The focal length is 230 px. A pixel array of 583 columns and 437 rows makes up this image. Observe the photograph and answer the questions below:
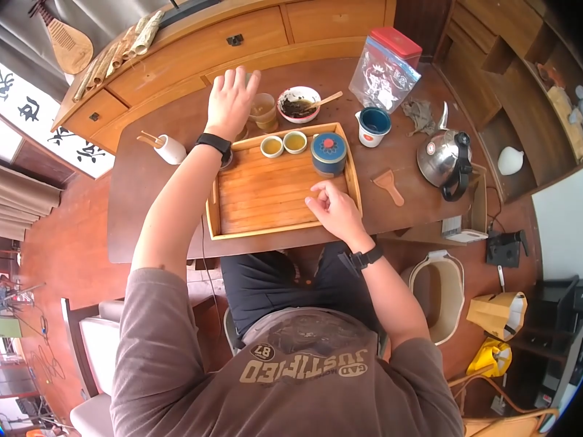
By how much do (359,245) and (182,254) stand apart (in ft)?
1.007

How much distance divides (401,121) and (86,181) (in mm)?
2775

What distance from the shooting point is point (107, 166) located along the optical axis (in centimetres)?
152.3

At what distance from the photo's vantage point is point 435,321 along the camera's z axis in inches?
36.51

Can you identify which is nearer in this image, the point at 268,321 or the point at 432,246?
the point at 268,321

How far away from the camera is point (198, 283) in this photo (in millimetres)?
1201

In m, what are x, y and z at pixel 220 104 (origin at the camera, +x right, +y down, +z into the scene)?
(-0.127, -0.210, 0.357)

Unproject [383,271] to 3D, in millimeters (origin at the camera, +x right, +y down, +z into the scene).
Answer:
(169, 96, 381)

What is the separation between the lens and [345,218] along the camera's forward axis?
420 millimetres

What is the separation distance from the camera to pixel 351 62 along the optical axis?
60.4 cm

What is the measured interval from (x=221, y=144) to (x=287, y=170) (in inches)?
8.92

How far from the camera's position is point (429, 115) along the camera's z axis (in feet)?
1.612

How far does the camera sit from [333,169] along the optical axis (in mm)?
464

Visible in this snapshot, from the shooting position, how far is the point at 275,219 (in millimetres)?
529

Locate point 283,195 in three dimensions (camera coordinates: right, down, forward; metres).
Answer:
(-0.019, -0.055, 0.539)

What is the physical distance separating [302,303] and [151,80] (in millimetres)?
942

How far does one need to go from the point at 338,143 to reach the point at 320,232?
210 mm

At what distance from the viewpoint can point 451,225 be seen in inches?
31.03

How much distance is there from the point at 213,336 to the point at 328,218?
1071 millimetres
